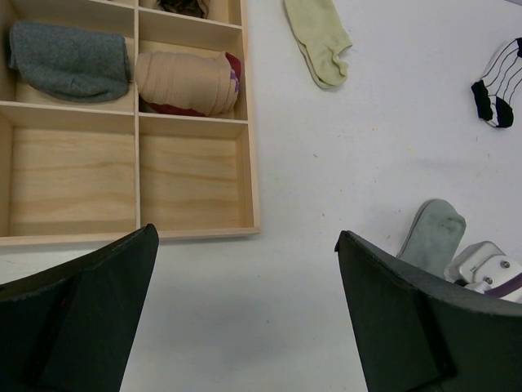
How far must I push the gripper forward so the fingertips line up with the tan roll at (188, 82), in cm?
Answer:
About 19.5 cm
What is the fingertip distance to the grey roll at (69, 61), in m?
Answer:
About 0.260 m
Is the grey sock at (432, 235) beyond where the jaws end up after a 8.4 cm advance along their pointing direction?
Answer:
Yes
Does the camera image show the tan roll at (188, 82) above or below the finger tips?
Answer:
Above
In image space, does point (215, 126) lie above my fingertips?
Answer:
Yes
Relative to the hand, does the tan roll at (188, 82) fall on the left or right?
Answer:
Left
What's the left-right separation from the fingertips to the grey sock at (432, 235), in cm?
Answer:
24.9 cm to the right
